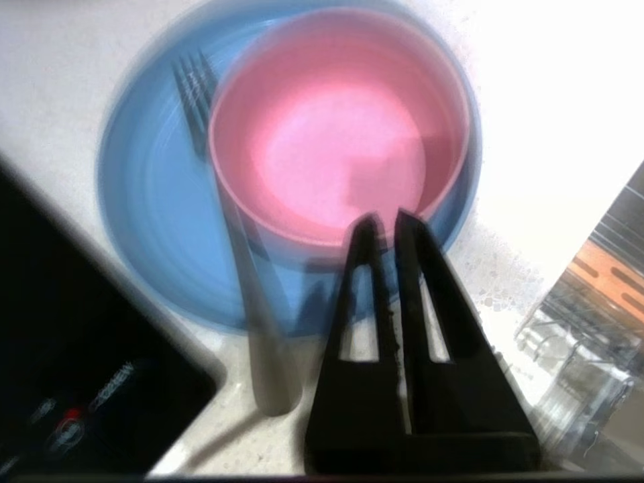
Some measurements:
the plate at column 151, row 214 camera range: 10 in
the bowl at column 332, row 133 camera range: 10 in
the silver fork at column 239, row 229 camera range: 10 in
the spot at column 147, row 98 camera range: 11 in
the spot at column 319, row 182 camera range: 10 in
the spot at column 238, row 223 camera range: 10 in
